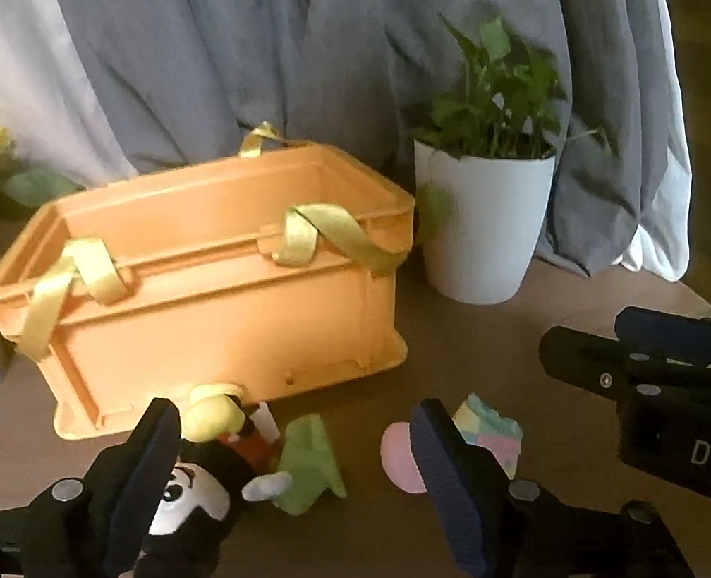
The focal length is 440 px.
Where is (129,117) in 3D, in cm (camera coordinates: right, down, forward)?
(-25.3, -20.0, 42.1)

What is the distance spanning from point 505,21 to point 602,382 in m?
0.404

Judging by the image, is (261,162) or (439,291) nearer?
(261,162)

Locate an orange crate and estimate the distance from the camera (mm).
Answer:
(229, 308), 270 mm

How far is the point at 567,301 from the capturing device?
16.99 inches

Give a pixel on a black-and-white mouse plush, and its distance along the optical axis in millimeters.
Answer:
[194,505], 194 millimeters

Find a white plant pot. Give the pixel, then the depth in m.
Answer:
[483,230], 0.374 m

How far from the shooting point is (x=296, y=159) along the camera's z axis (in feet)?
1.326

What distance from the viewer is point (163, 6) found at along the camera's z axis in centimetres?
30.7

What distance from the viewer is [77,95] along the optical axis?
37.6cm

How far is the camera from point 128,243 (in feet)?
1.228

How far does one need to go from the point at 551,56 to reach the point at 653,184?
0.633 feet

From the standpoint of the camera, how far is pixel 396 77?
49.2cm

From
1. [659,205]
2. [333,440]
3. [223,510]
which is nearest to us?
[223,510]

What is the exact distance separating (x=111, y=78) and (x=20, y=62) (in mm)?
116

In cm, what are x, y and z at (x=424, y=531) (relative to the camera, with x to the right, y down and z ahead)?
(4.6, 14.4, 23.0)

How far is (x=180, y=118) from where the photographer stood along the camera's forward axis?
391 mm

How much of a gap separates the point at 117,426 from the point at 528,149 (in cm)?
42.8

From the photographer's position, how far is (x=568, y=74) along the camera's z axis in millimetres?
402

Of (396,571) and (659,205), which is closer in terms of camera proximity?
(396,571)
